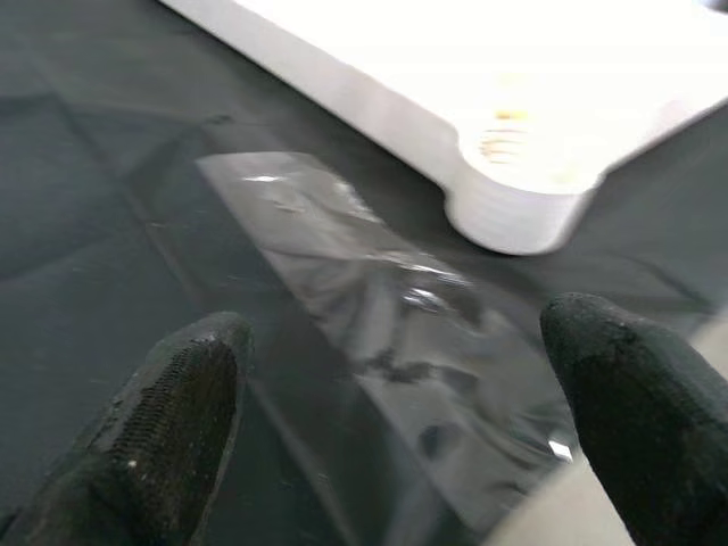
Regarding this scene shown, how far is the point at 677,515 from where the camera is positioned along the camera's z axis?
6.2 cm

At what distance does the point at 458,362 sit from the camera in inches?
7.68

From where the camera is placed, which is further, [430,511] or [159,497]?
[430,511]

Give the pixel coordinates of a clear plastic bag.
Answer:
(387, 330)

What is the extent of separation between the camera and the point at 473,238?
0.240m

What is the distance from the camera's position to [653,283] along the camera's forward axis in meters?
0.242

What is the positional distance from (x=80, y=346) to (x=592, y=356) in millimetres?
188

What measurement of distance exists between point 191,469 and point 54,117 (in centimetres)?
32.7

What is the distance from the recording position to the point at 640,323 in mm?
77

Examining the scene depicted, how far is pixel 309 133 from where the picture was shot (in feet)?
0.977

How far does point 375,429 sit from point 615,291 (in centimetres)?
14.6

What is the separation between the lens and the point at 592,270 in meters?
0.242

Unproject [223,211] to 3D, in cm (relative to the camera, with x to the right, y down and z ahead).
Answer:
(-7.8, -3.3, 24.7)

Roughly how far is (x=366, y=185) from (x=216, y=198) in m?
0.084

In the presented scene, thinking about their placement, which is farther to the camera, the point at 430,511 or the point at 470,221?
the point at 470,221

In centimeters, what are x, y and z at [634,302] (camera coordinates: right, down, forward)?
(13.4, 1.5, 23.1)

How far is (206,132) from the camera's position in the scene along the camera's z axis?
0.296 meters

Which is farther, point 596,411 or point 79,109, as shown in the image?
point 79,109
